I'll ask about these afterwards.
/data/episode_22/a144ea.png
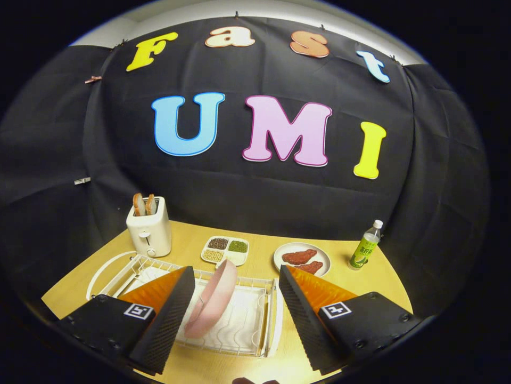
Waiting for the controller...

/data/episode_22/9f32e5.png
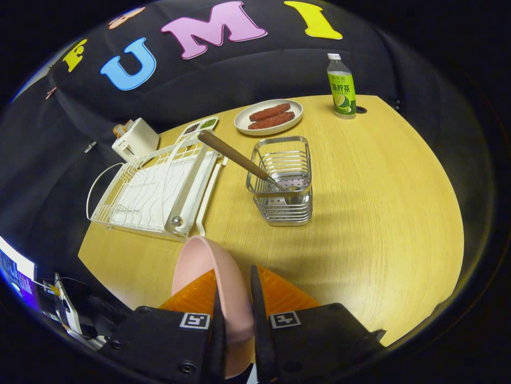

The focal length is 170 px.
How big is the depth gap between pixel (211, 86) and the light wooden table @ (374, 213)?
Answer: 35.2 cm
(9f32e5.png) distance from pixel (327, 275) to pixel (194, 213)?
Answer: 24.5 cm
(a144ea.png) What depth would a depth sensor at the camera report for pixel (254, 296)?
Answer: 37.1 cm
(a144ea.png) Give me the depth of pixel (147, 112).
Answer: 57.8 cm
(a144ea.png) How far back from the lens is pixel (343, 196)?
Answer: 72.3 cm
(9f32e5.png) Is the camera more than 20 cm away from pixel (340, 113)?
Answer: yep
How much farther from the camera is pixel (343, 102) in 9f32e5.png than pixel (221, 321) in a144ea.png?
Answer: 4.3 cm
